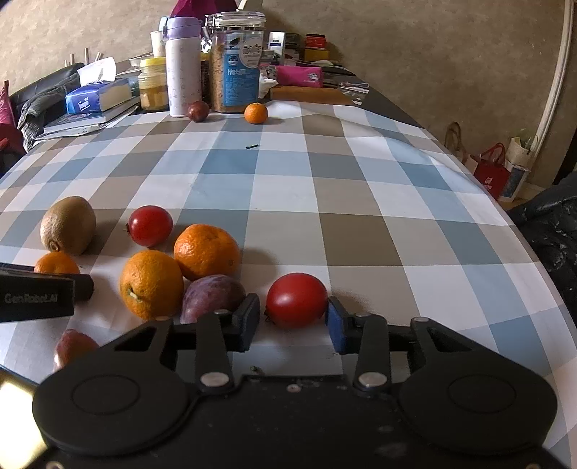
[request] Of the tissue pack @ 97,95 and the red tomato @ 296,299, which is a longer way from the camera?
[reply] tissue pack
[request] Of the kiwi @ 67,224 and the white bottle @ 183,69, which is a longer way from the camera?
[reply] white bottle
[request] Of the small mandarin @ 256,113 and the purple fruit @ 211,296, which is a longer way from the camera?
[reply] small mandarin
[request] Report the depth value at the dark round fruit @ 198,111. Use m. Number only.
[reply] 0.385
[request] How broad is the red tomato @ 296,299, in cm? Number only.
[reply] 3.1
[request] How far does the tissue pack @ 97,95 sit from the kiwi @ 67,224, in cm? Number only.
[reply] 44.0
